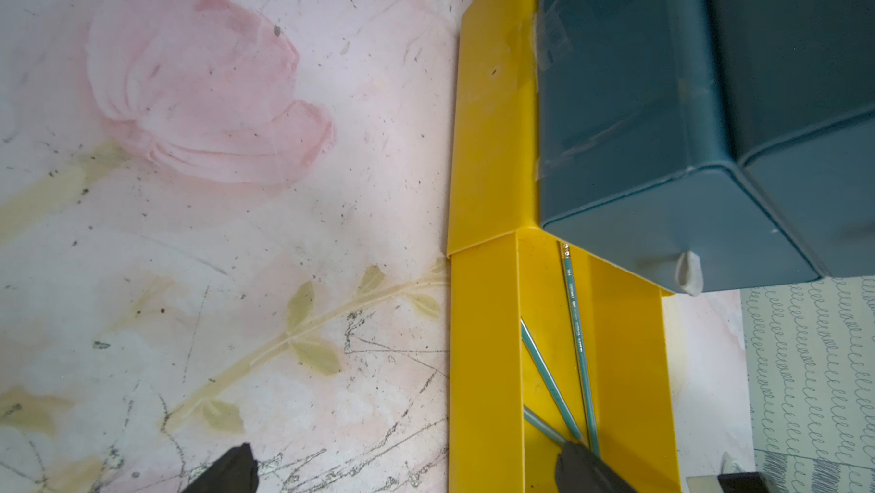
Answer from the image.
Distance from the claw tips to the yellow lowest drawer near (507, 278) is estimated at 11.7 cm.
